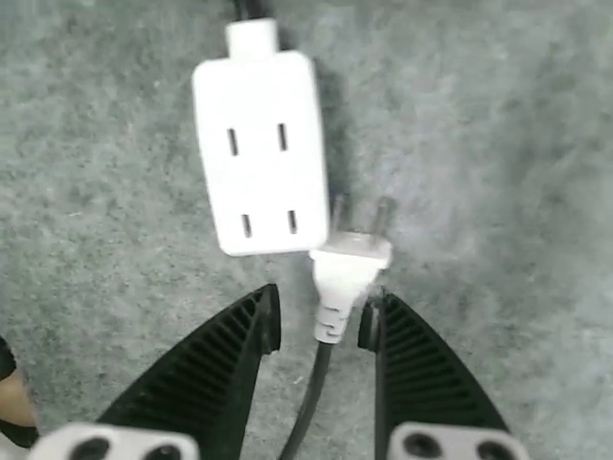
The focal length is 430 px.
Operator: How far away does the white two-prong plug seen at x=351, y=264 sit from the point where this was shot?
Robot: About 13.0 centimeters
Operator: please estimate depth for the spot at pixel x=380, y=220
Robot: About 13.5 centimeters
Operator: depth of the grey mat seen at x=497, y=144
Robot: About 12.3 centimeters
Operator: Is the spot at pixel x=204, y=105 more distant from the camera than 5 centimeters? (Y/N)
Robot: Y
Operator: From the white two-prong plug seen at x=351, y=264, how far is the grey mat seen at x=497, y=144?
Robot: About 5.4 centimeters
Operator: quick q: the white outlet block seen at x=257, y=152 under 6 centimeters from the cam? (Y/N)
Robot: N
